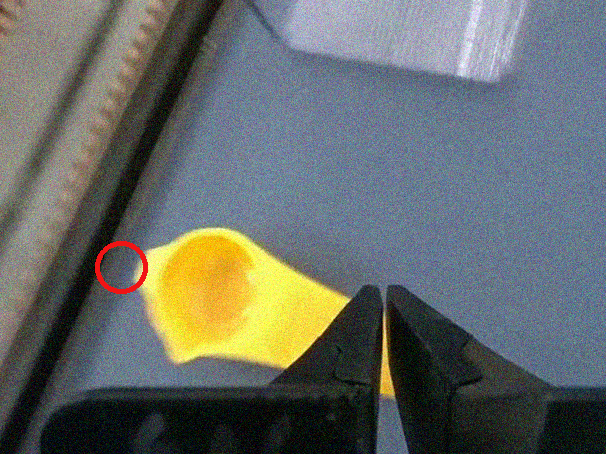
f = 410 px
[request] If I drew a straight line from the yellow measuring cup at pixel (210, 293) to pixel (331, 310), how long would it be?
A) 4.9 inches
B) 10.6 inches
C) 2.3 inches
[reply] C
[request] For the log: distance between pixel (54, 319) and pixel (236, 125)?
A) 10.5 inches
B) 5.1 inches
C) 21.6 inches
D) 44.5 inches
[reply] B
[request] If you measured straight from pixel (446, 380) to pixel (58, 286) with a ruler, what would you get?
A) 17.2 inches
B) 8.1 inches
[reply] B
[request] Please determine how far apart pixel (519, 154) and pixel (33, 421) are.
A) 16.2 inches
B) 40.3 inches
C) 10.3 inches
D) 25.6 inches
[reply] C
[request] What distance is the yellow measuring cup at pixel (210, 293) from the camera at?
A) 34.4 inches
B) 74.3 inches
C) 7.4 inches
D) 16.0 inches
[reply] C
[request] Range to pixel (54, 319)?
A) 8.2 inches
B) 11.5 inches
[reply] A
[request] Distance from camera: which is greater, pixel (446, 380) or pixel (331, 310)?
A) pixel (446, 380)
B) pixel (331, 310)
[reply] B
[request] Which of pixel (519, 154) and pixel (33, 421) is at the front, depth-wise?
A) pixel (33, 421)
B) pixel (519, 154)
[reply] B
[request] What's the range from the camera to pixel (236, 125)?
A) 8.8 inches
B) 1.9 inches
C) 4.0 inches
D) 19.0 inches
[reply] A
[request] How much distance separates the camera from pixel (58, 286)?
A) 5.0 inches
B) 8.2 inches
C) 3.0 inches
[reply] B
